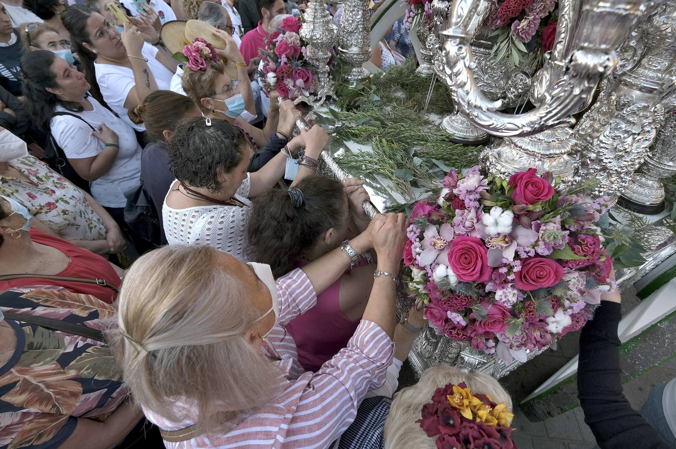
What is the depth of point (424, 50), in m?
2.06
